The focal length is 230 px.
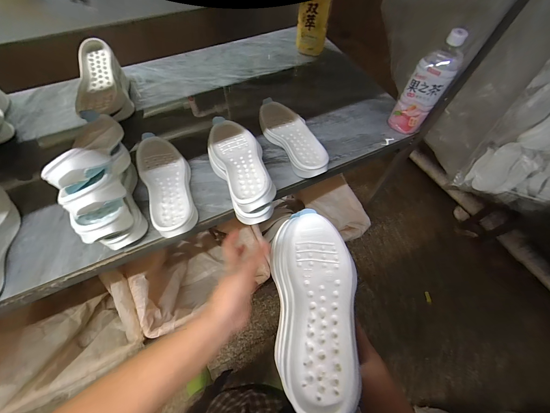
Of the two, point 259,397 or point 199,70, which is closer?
point 259,397

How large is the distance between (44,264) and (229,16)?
5.435 ft

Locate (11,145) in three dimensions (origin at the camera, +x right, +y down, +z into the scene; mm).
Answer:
(-692, -161, 610)

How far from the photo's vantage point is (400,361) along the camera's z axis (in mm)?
1192

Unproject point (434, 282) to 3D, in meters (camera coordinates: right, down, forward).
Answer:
(0.949, 0.450, 1.384)

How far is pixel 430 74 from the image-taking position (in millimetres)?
501

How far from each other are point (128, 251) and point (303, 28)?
2.693ft

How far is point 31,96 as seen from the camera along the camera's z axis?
68.1cm

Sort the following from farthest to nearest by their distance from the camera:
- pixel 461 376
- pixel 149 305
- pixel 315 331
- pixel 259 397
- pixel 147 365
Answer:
pixel 461 376
pixel 149 305
pixel 259 397
pixel 315 331
pixel 147 365

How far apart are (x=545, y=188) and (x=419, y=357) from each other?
1014 mm

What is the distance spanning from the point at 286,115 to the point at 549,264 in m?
1.630

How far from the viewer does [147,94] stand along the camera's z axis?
694 mm

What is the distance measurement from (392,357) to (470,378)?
347 millimetres

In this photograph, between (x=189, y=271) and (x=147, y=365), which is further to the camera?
(x=189, y=271)

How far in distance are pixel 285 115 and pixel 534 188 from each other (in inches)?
51.65

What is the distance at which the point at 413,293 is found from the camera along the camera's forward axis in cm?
134.0

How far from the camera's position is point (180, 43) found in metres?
1.459

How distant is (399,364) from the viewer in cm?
118.7

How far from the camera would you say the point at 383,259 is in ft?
4.726

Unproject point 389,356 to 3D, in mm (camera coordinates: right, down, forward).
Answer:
(592, 778, 1207)

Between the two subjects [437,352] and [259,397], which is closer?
[259,397]

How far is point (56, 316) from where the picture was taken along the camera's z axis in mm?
959

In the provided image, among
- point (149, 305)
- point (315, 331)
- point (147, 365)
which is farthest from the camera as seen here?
point (149, 305)
